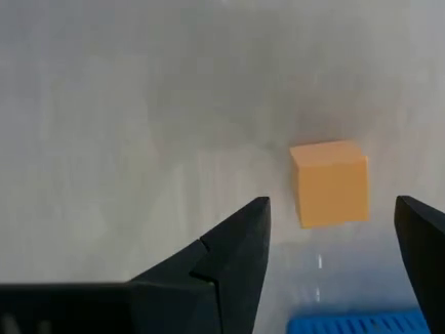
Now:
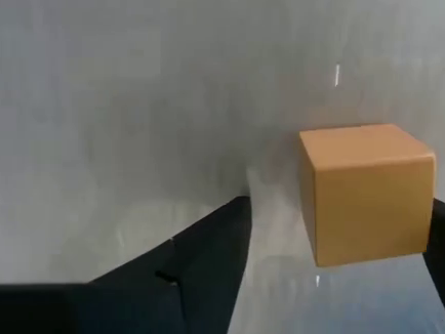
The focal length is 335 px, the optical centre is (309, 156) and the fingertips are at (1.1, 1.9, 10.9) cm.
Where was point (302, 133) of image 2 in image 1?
[291, 148]
